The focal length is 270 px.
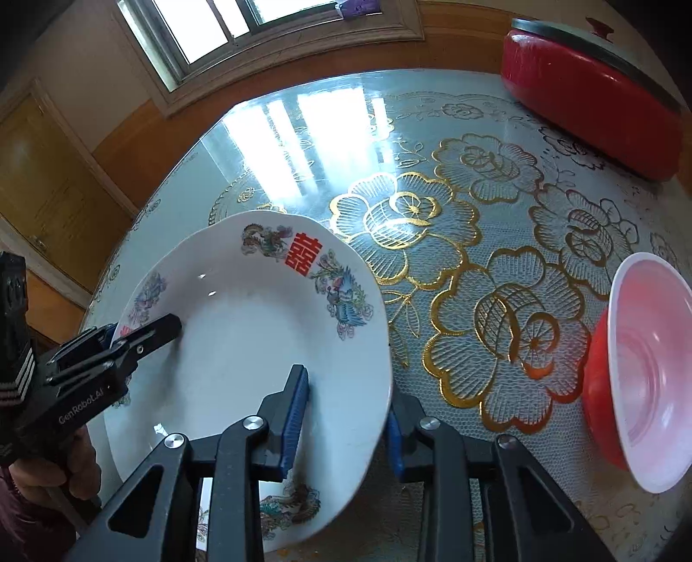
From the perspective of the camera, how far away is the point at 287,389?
3.90 inches

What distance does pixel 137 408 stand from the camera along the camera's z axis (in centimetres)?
13.1

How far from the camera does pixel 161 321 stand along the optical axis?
0.15 metres

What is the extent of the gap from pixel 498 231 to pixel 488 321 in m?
0.07

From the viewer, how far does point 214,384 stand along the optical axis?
14.4 cm

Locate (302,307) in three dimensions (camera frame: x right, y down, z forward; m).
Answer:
(-0.020, 0.003, 0.139)

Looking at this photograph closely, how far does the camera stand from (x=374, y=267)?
0.17 m

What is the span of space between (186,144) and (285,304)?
1.69 meters

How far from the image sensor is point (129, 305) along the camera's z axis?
0.15 m

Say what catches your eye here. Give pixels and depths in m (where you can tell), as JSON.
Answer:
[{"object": "lidded red pot", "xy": [584, 95]}, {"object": "white deep plate", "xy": [241, 328], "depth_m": 0.154}]

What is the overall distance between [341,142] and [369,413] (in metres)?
0.27

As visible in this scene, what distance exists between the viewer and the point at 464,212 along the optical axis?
17.0 centimetres

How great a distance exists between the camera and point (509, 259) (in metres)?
0.14

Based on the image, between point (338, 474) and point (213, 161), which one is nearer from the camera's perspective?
point (338, 474)

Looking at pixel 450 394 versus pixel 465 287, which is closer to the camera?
pixel 450 394

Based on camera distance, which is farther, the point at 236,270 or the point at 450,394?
the point at 236,270

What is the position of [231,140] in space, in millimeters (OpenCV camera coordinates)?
(-177, -261, 346)

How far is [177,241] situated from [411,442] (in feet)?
0.93
